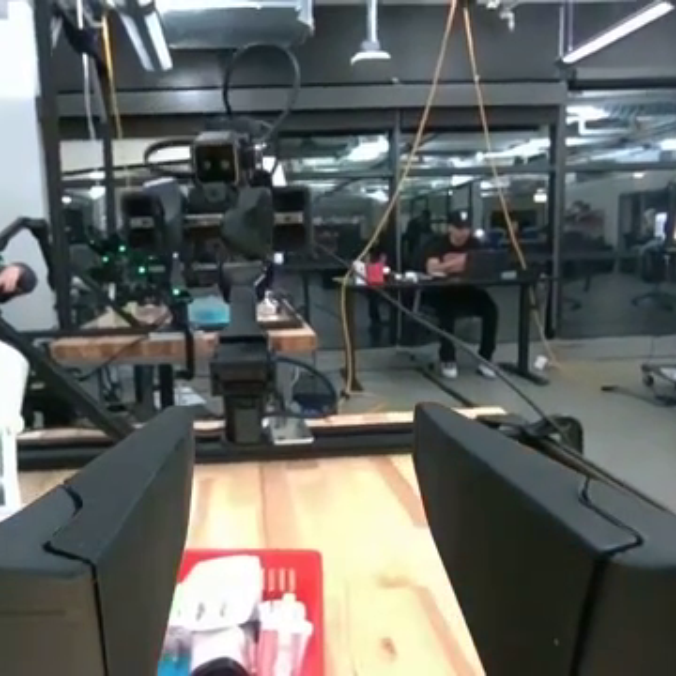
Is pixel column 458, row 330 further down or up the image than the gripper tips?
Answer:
up
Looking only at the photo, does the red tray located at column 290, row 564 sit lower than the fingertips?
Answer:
yes
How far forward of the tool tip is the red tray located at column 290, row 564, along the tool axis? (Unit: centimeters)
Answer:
23 cm
